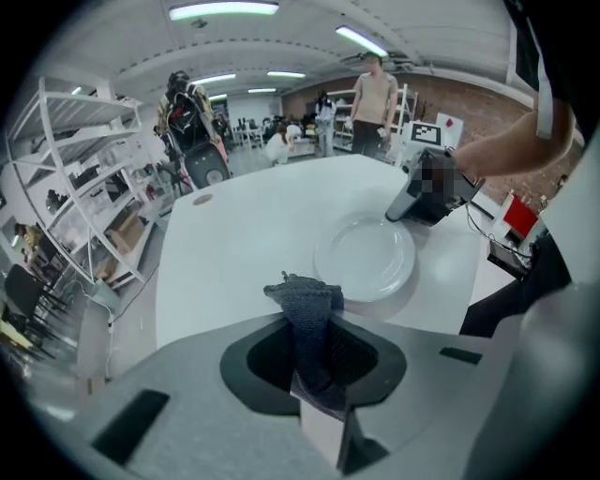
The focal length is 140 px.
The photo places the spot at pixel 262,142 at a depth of 488.3 centimetres.
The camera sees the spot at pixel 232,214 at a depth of 26.7 centimetres.
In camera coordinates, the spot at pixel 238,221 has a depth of 24.9 centimetres.
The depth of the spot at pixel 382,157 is 307.1 centimetres.
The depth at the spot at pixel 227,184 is 37.2 centimetres.
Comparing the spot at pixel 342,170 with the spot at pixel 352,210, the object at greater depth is the spot at pixel 342,170.
